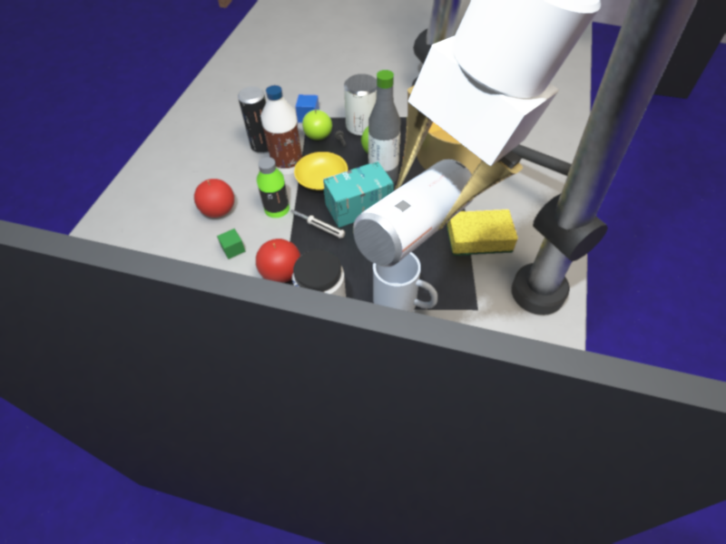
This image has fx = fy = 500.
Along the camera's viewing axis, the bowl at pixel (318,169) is 104.6 centimeters out.
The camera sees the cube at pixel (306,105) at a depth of 110.8 centimeters.
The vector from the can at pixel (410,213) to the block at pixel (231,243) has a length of 54.0 centimeters.
